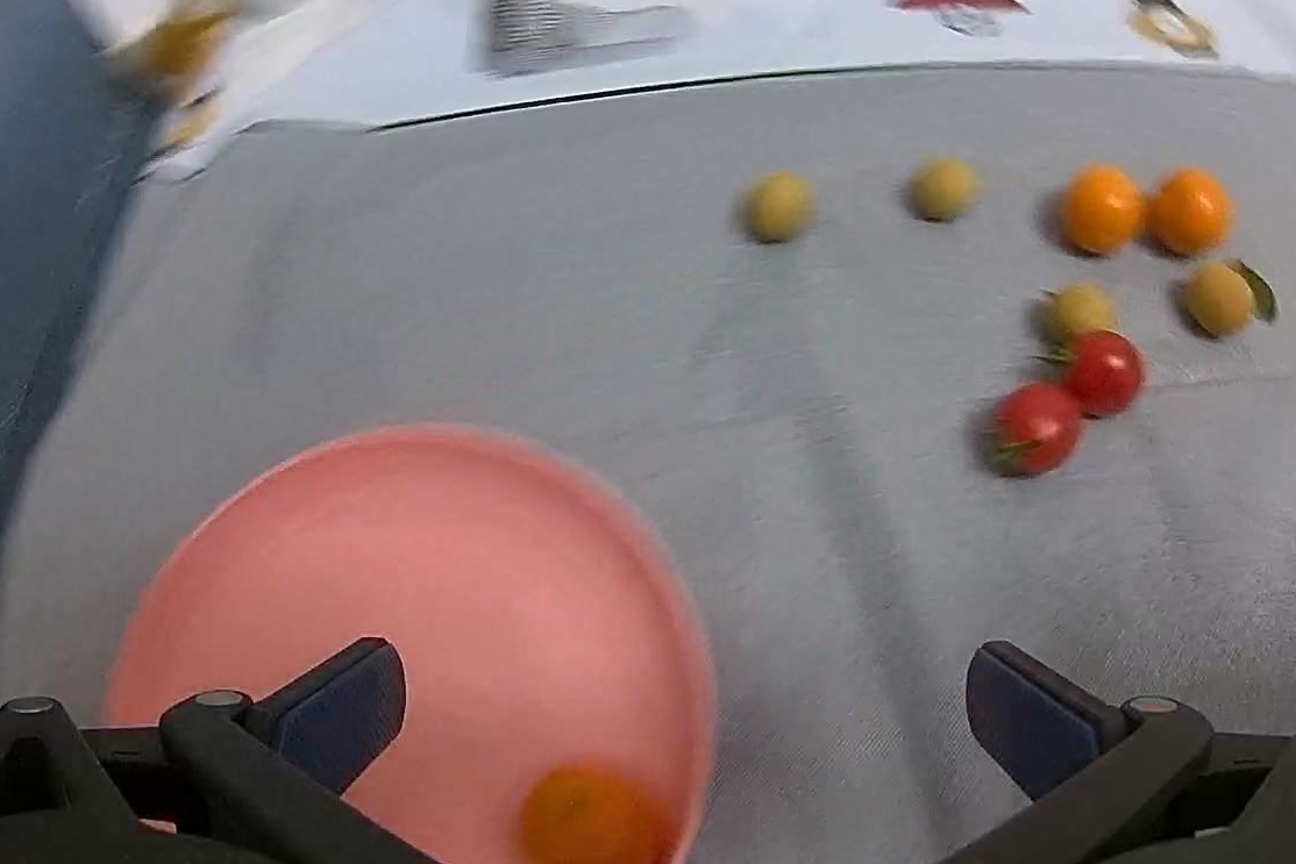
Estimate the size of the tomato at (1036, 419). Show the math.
Physical size: about 3.2 cm
Edge pixels: (1036, 383), (1036, 475)
Size in the image = 475 - 383 = 92 px
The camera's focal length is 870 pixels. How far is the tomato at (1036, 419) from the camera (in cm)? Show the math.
Distance from the camera = focal length * physical size / size in the image = 870 * 3.2 / 92 = 30.3 cm
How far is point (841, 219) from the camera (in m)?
0.36
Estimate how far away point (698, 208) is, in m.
0.37
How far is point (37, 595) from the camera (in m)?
0.26
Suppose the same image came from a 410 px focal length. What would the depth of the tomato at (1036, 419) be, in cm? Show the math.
Distance from the camera = focal length * physical size / size in the image = 410 * 3.2 / 92 = 14.3 cm
